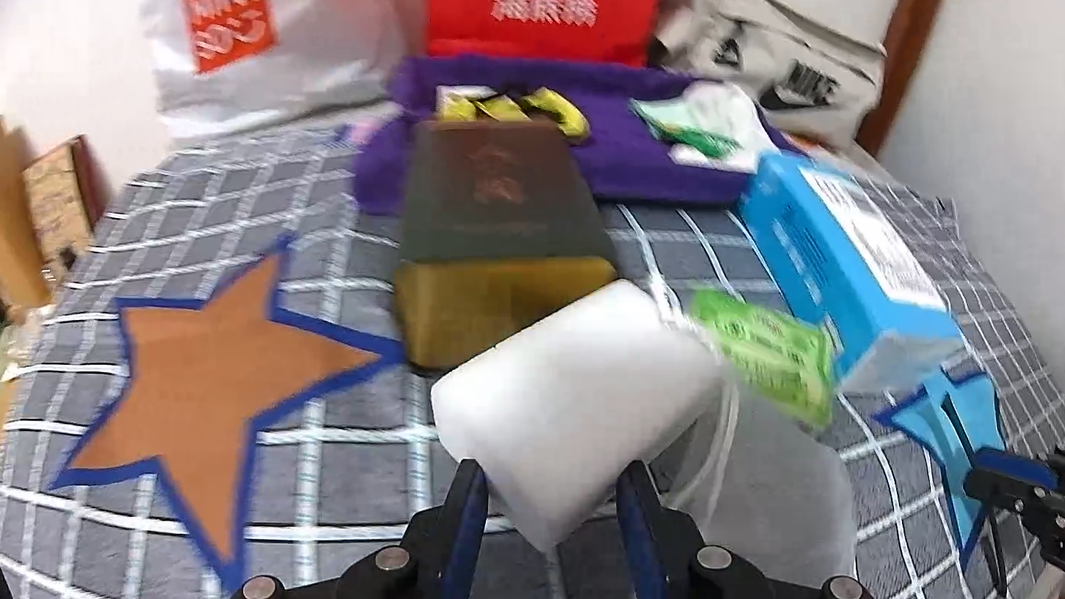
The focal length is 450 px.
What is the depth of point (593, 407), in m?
0.115
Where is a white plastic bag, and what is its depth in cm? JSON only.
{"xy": [270, 19], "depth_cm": 21.8}
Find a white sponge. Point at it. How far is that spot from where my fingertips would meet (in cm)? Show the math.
Where the fingertips would meet: at (550, 476), depth: about 13.1 cm
White sponge: at (596, 387), depth: about 11.8 cm
Forward = object depth - fingertip depth = 11.8 - 13.1 = -1.3 cm
Right of the fingertips: about 1.2 cm
Down from the fingertips: about -2.7 cm
Distance = sqrt(forward^2 + right^2 + down^2) = sqrt((-1.3)^2 + 1.2^2 + (-2.7)^2) = 3.2 cm
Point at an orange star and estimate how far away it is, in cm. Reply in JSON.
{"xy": [221, 367], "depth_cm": 16.6}
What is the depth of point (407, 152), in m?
0.222
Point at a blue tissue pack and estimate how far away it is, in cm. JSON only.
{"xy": [841, 264], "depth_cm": 18.9}
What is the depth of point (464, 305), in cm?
15.5
